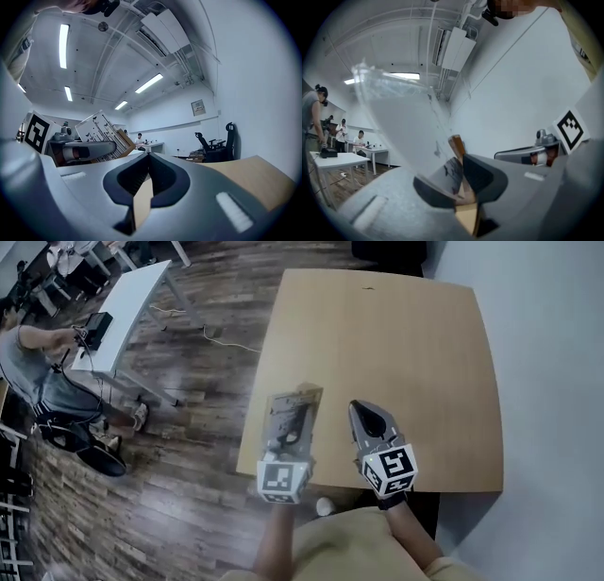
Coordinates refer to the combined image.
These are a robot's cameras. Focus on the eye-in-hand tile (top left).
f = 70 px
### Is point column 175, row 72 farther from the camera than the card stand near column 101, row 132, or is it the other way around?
Point column 175, row 72.

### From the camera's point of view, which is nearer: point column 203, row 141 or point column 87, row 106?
Point column 203, row 141.

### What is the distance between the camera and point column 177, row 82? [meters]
2.30m.

